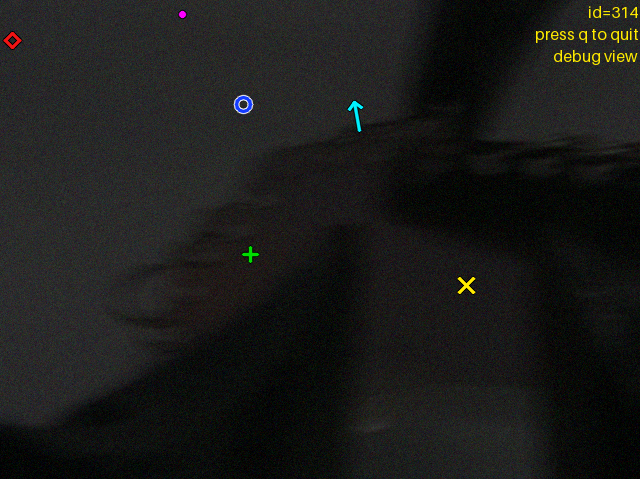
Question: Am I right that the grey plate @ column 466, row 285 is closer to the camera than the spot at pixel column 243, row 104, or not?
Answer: yes

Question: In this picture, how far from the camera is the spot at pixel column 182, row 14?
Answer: 343 millimeters

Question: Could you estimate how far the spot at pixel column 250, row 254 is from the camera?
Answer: 188 millimeters

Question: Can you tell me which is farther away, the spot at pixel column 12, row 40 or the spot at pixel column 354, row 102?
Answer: the spot at pixel column 12, row 40

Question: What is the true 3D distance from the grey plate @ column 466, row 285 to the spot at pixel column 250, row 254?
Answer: 47 millimeters

